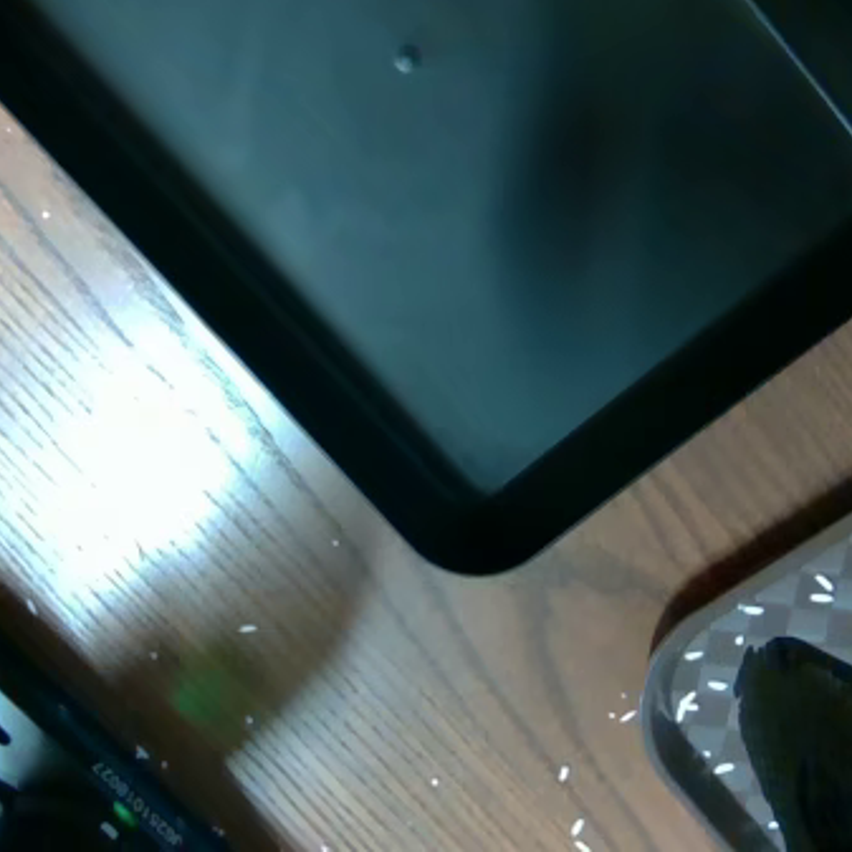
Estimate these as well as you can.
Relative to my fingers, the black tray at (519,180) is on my right.
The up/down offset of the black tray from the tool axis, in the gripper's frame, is 2 cm up.
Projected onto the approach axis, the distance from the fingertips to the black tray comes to 19 cm.
